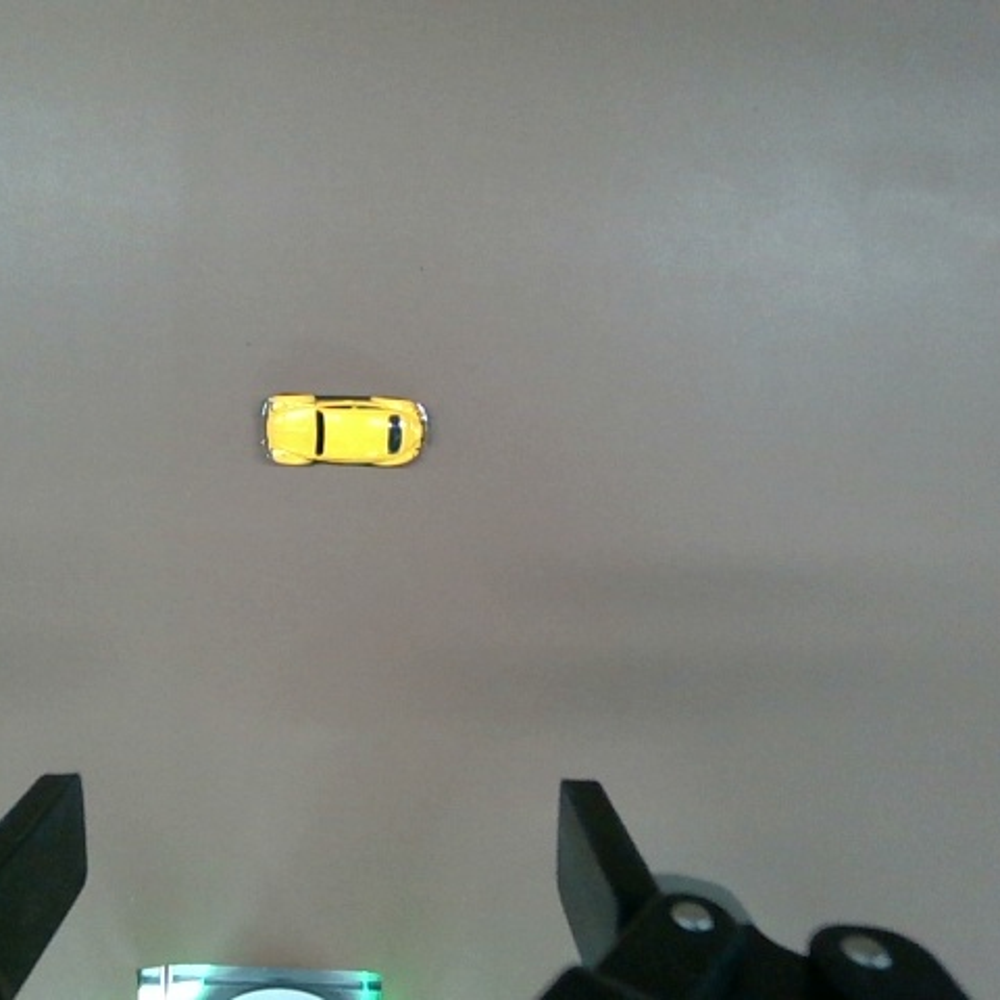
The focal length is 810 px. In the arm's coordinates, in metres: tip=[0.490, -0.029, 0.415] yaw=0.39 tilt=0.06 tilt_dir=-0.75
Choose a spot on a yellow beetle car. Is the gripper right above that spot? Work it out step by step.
Yellow beetle car: at (309, 428)
Spot straight below the gripper: (346, 487)
Gap right in the image ≈ -0.023 m
Gap up in the image ≈ 0.044 m
Image right, in the arm's axes = (cos(yaw), sin(yaw)) = (cos(0.39), sin(0.39)) = (0.925, 0.380)
Image up, in the arm's axes = (-sin(yaw), cos(yaw)) = (-0.380, 0.925)
Move = gap right · image right + gap up · image up = -0.023 · (0.925, 0.380) + 0.044 · (-0.380, 0.925) = (-0.038, 0.032) m
Target = tip + move = (0.490, -0.029) + (-0.038, 0.032) = (0.452, 0.003) m
Distance to move = √((-0.038)² + 0.032²) = 0.050 m
Lined up (within 0.02 m)? 0.050 ≥ 0.02, so no
